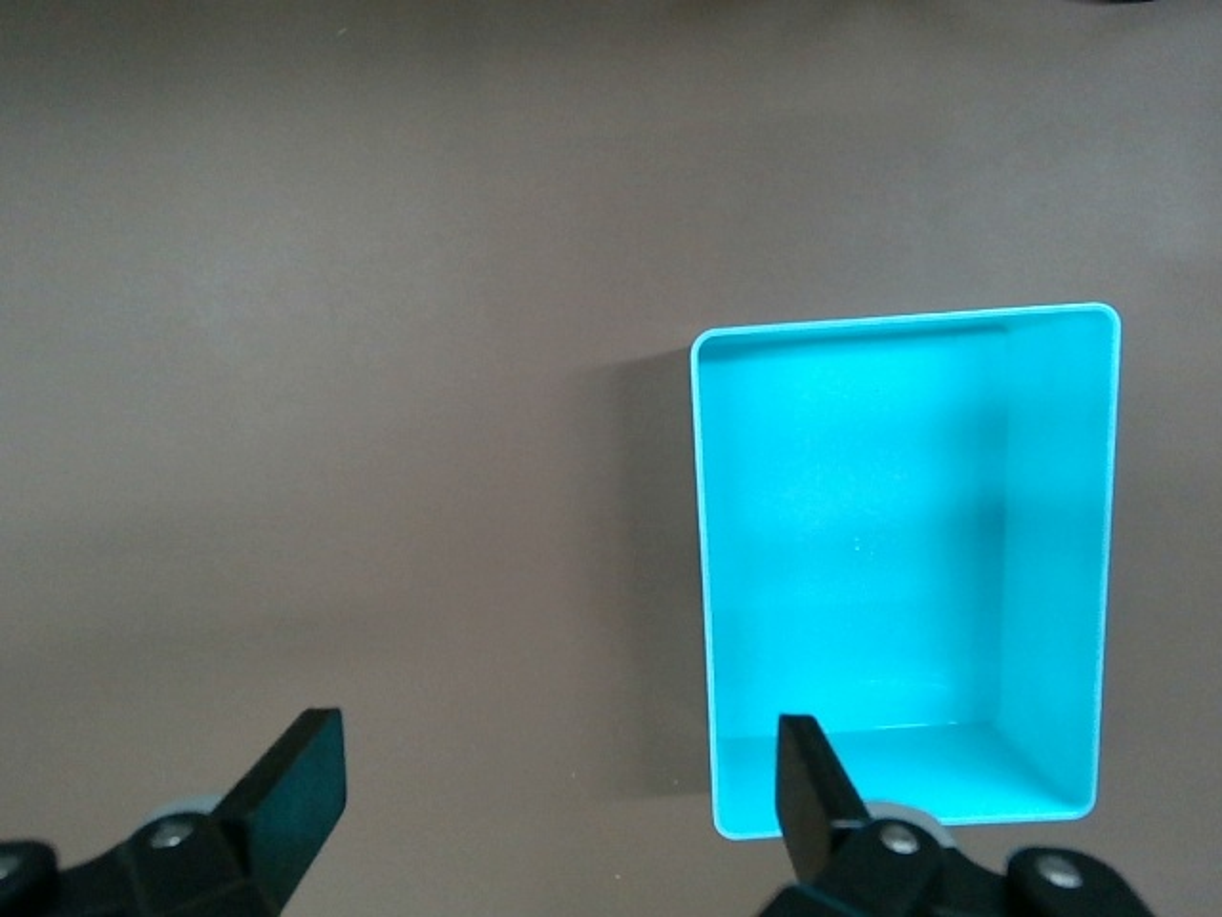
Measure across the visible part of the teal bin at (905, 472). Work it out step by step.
Physical size: about 25.1 cm
Edge pixels: (704, 581), (1106, 561)
Apparent size = sqrt((1106 - 704)^2 + (581 - 561)^2) = 402 px
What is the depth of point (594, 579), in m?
0.540
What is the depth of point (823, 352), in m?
0.512
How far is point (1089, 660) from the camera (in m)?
0.446
